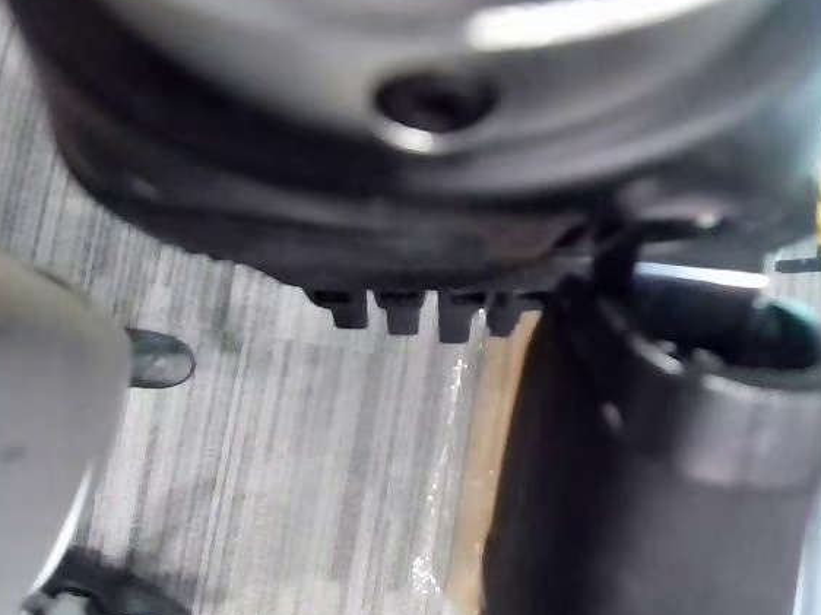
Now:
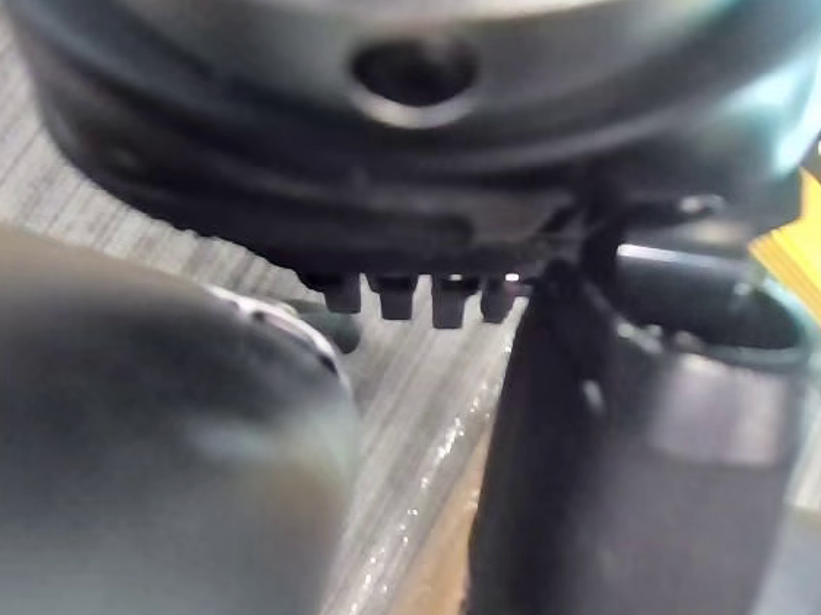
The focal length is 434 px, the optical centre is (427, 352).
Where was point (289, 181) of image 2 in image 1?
on the gripper
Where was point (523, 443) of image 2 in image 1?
on the gripper
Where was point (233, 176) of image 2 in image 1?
on the gripper
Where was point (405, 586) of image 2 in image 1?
[470, 489]
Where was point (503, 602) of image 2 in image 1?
on the gripper
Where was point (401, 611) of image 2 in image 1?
[475, 508]
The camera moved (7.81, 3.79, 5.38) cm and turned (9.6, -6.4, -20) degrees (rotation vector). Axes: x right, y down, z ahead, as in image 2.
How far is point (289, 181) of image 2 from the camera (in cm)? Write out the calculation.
In image 1: it moves with the camera, so can't triangulate
Estimated depth ≈ 4.9 cm
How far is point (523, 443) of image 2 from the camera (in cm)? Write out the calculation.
In image 1: it moves with the camera, so can't triangulate
Estimated depth ≈ 5.9 cm
